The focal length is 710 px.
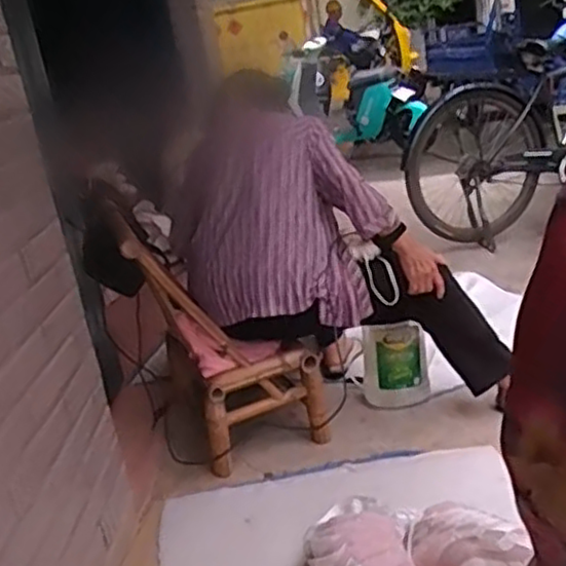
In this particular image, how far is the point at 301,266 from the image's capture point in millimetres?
1581

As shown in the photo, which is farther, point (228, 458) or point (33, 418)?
point (228, 458)

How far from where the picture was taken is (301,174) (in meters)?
1.670

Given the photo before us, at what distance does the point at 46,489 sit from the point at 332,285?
76.6 cm

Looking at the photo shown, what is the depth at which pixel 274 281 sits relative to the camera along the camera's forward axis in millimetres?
1570

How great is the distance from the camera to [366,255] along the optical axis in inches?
64.29

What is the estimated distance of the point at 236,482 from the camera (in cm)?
162.9

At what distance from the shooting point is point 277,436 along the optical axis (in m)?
1.755

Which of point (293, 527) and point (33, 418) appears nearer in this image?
point (33, 418)

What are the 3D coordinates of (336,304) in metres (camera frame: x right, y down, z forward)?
(0.120, 0.048, 1.593)

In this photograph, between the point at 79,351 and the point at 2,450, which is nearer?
the point at 2,450

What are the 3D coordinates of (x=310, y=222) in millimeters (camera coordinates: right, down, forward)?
(64, -141, 1641)

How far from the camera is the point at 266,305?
1.572m

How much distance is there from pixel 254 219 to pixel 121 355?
2.447ft

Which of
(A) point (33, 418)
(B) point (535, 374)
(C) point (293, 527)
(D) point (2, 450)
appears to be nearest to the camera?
(B) point (535, 374)

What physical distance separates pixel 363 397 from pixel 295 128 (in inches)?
28.61

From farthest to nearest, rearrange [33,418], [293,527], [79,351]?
[293,527], [79,351], [33,418]

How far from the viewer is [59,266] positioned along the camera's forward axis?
3.993 feet

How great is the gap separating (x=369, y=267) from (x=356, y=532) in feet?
2.148

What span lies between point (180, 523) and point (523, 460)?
3.121 ft

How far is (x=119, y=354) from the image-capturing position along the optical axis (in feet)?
6.973

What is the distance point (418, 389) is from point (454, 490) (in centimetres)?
37.0

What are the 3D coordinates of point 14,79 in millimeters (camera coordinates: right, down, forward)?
(-428, -324, 1118)
